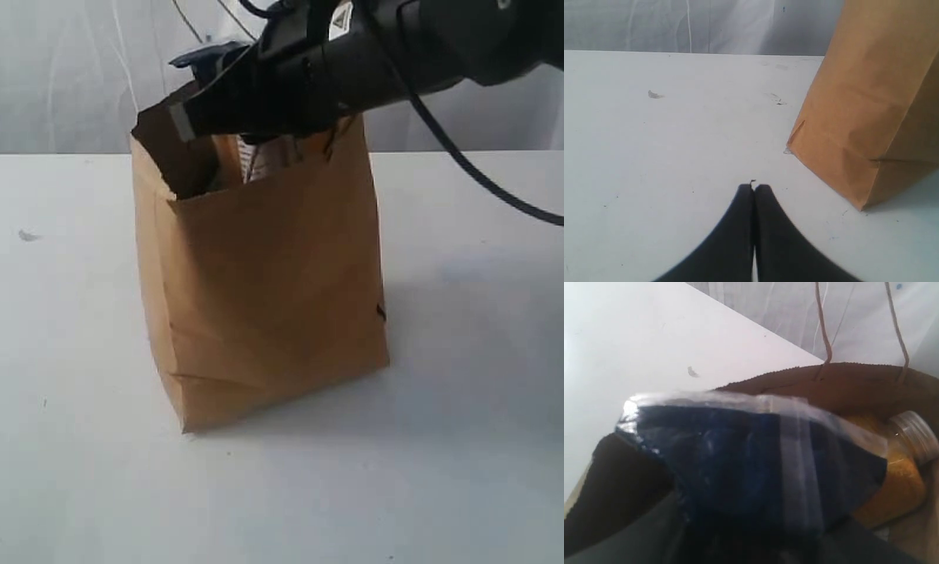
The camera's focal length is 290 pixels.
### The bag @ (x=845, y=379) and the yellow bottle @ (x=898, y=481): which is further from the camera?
The bag.

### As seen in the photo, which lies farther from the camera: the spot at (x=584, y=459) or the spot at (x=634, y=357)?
The spot at (x=634, y=357).

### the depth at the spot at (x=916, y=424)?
Around 8.3in.

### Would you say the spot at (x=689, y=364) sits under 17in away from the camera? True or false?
False.

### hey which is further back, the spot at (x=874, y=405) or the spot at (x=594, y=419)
The spot at (x=594, y=419).

